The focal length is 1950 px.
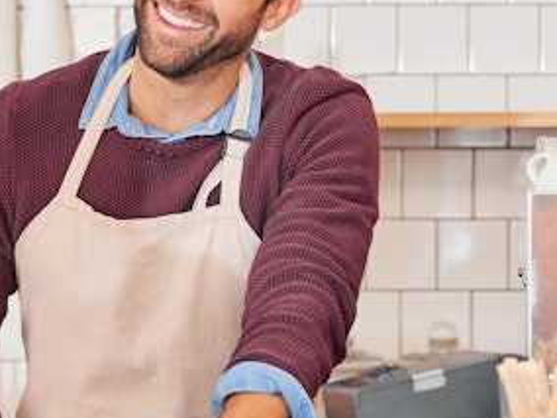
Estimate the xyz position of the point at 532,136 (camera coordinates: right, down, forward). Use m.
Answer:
(0.51, -0.15, 3.95)

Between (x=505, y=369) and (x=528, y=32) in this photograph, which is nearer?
(x=505, y=369)

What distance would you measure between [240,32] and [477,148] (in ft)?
5.10

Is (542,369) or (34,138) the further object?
(34,138)

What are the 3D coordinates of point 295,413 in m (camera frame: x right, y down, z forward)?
(0.02, 0.22, 2.10)

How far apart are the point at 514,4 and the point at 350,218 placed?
1.70 m

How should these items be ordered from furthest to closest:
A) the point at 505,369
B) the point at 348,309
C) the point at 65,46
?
the point at 65,46
the point at 348,309
the point at 505,369

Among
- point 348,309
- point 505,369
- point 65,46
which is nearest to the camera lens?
point 505,369

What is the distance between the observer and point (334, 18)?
3921 mm

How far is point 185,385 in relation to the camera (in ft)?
8.14

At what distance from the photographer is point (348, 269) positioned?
2.31 metres

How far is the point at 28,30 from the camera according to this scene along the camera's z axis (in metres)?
3.76

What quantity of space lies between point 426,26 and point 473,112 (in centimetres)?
28

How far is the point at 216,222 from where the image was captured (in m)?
2.47

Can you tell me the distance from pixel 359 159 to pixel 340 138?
0.04 m

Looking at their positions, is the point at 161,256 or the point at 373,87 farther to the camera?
the point at 373,87

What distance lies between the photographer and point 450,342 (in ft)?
12.7

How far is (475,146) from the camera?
156 inches

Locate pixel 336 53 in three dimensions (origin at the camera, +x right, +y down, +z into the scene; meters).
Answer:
(0.12, -0.31, 3.91)

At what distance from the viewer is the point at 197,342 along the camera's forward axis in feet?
8.14

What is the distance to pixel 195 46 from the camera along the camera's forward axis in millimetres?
2447

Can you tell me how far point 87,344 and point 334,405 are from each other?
1.94ft

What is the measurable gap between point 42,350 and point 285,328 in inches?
18.8
